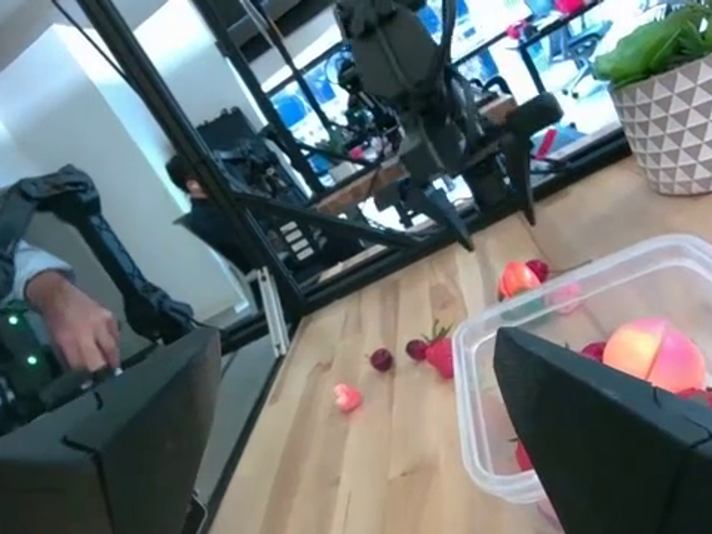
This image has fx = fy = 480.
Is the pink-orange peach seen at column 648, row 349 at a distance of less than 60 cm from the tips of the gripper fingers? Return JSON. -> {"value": true}
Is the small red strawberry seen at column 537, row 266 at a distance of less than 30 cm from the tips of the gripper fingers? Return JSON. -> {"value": false}
